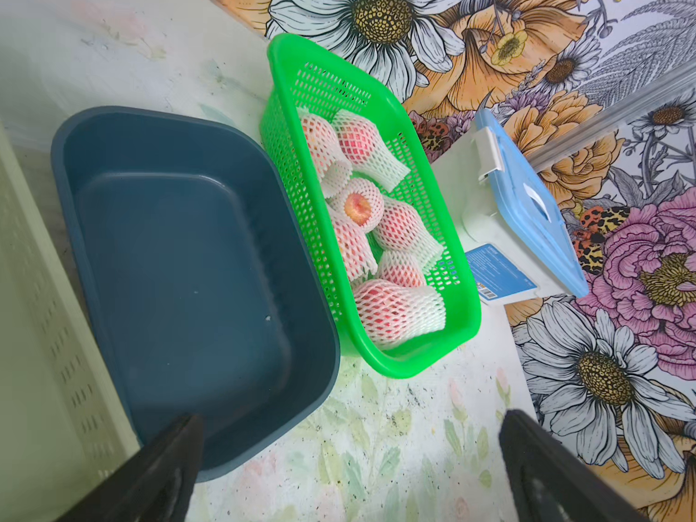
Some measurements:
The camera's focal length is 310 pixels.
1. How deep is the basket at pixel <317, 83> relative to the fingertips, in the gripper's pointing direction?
Approx. 0.406 m
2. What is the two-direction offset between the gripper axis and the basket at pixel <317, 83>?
Left 0.051 m, up 0.094 m
